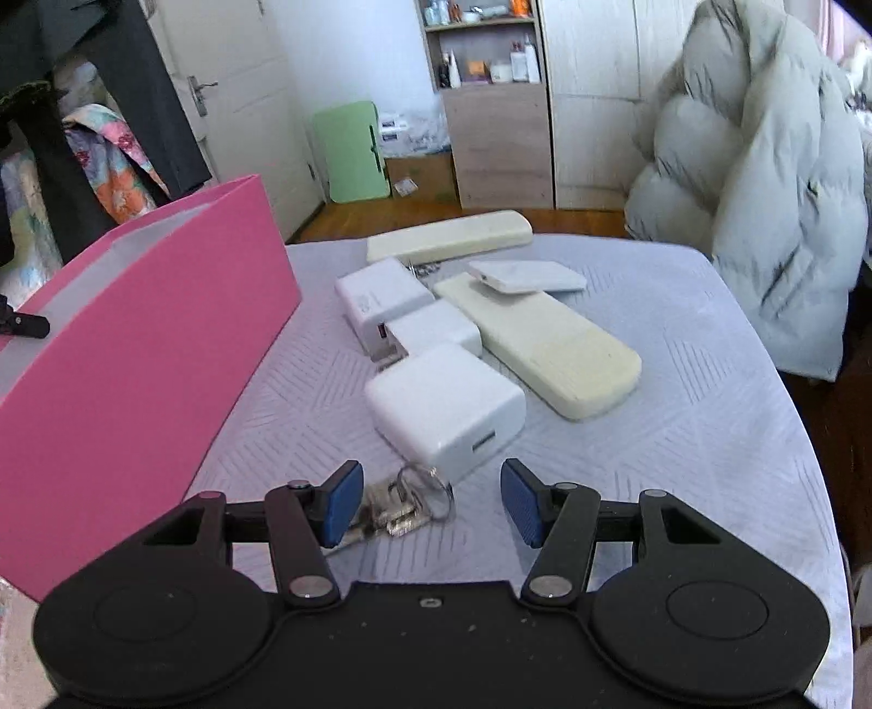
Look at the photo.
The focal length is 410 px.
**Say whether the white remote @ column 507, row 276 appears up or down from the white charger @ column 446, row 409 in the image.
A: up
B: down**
A: up

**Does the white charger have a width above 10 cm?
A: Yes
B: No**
B: No

